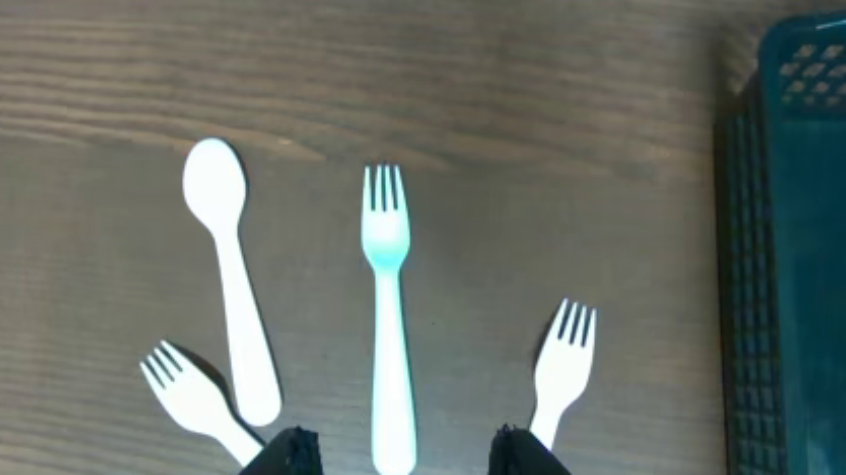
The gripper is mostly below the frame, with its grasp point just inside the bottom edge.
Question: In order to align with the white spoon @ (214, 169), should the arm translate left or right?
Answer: left

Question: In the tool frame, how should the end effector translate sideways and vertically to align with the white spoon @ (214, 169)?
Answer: 102 mm left / 59 mm down

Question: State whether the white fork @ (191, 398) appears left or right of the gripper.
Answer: left

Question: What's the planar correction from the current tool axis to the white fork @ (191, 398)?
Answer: 106 mm left / 155 mm down

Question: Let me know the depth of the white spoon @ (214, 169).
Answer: about 369 mm

